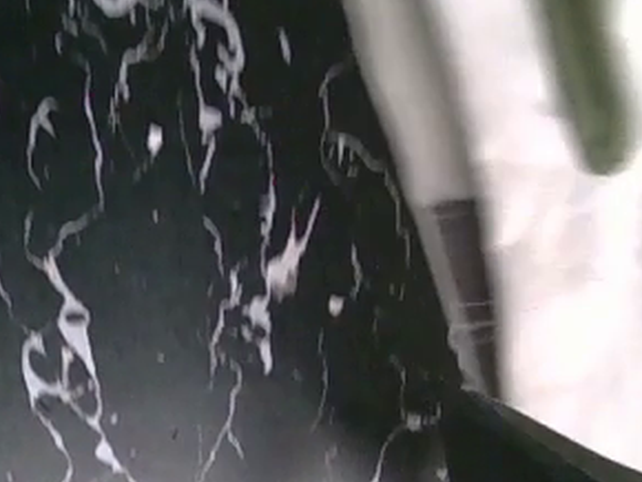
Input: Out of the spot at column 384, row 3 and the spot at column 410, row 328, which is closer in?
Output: The spot at column 384, row 3, it seems.
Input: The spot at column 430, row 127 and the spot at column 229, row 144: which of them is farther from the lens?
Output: The spot at column 229, row 144 is more distant.
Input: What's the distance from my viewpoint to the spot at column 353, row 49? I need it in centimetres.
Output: Somewhere near 33 cm.
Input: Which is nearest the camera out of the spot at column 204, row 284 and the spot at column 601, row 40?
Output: the spot at column 601, row 40
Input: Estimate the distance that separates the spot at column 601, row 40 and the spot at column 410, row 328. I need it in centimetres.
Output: Close to 15 cm.
